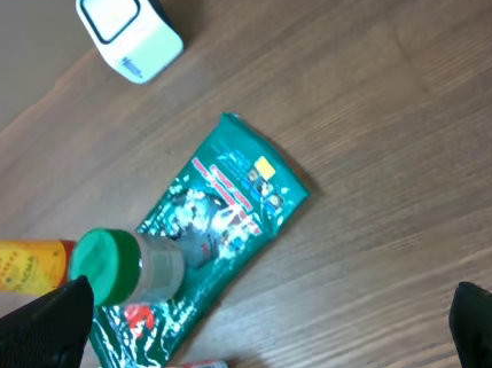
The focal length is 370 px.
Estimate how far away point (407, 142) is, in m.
0.305
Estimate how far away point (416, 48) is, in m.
0.324
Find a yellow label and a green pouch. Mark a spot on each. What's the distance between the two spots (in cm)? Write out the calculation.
Yellow label: pixel (26, 267), depth ≈ 36.9 cm
Green pouch: pixel (235, 194), depth ≈ 35.2 cm
Difference in the image plane ≈ 22.4 cm
Depth difference = 36.9 − 35.2 = 1.7 cm
Straight-line distance = √(difference in the image plane² + depth difference²) = √(22.4² + 1.7²) = 22.5 cm
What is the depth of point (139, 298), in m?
0.326
